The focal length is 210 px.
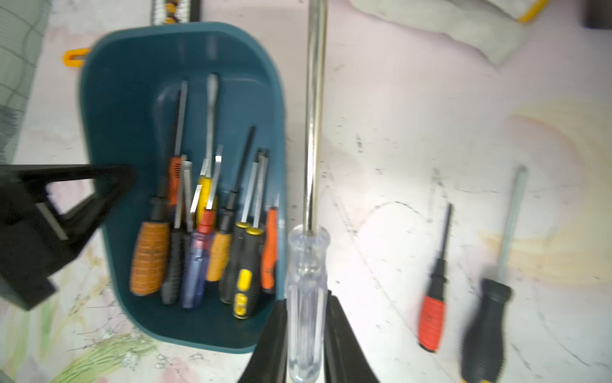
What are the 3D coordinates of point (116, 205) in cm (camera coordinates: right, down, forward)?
(-16.1, 1.4, 18.5)

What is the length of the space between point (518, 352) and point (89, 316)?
1.674 feet

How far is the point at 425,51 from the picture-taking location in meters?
0.223

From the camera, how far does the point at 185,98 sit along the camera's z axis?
21.9cm

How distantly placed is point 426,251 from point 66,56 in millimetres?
580

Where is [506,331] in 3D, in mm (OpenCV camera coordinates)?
(179, 117, 188)

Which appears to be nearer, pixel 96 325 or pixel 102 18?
pixel 96 325

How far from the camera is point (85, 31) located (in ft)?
1.189

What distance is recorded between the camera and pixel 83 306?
0.312 metres

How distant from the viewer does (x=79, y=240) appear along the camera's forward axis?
151 millimetres

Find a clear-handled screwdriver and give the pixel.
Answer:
[304,265]

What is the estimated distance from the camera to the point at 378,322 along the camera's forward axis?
214 millimetres

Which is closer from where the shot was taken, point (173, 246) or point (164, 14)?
point (173, 246)

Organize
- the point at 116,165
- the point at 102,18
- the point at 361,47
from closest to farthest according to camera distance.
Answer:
the point at 116,165
the point at 361,47
the point at 102,18

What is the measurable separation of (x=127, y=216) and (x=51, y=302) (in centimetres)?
29.1

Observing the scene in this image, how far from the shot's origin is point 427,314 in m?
0.190

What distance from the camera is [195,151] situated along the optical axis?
22.5 cm

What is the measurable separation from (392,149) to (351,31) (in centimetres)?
13.6
